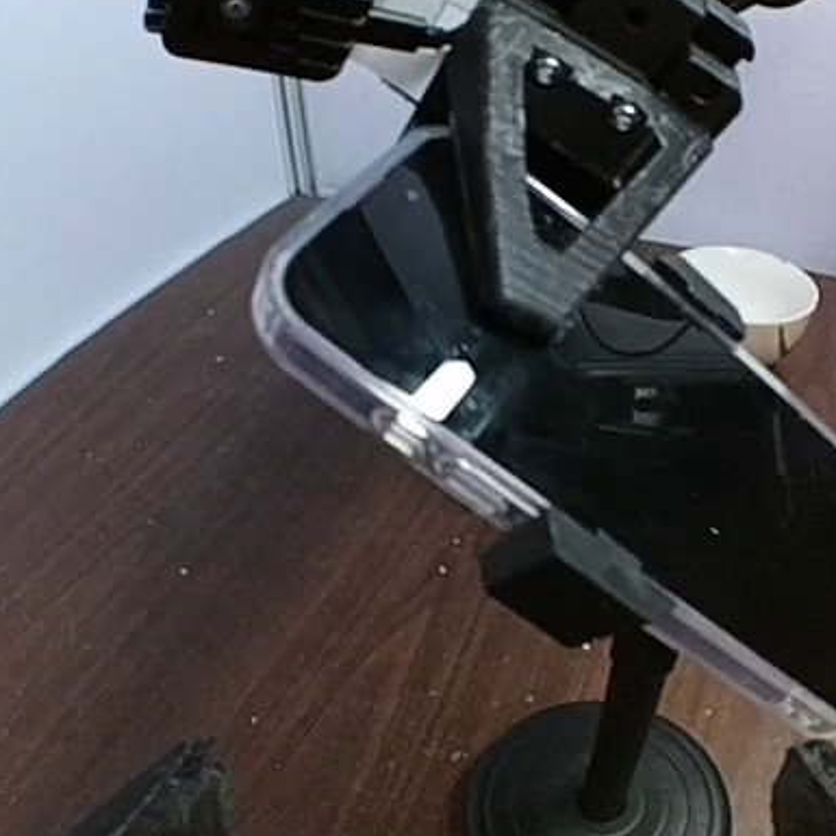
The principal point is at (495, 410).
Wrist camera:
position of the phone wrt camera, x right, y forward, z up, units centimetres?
2.7, 13.6, -0.3
